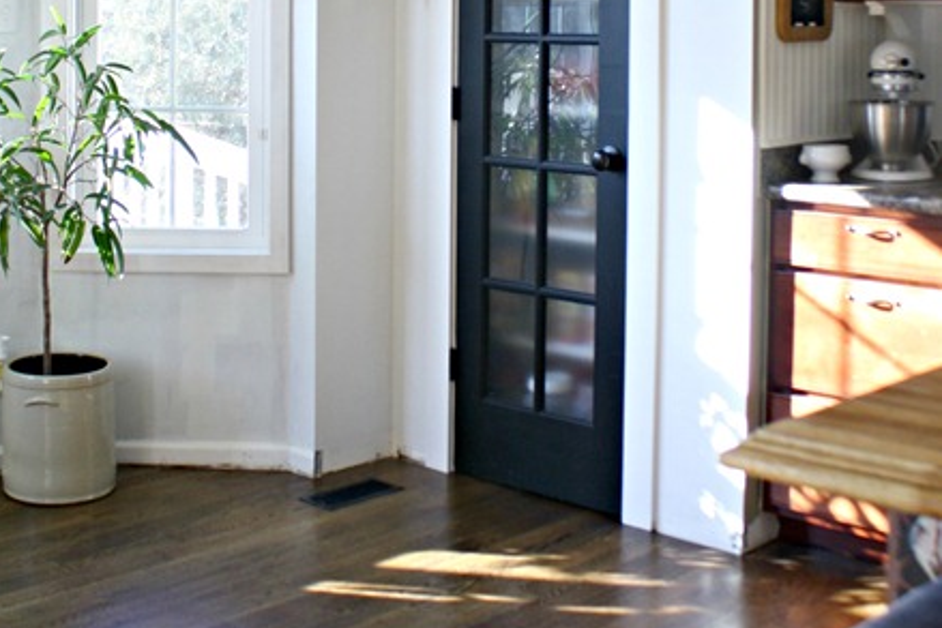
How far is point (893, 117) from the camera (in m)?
4.16
